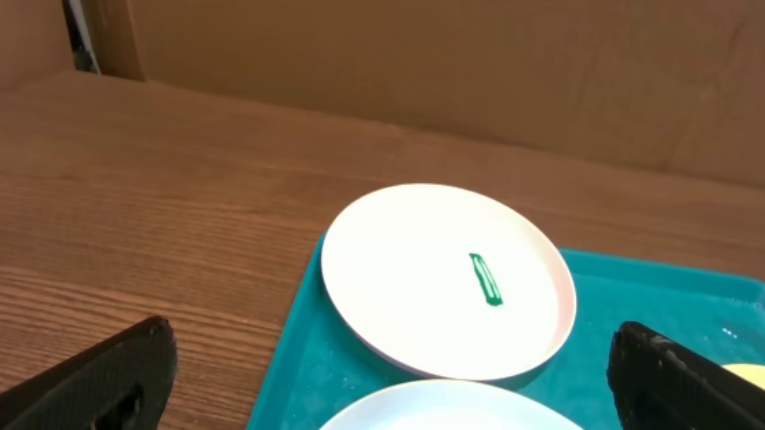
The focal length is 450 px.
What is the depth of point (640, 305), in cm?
35.8
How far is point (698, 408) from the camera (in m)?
0.07
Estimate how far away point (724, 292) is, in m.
0.38
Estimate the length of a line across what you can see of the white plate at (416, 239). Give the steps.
True size ≈ 18.3 cm
Edge pixels: (322, 266), (575, 297)
Size in pixels = √((575 − 322)² + (297 − 266)²) = 255 px
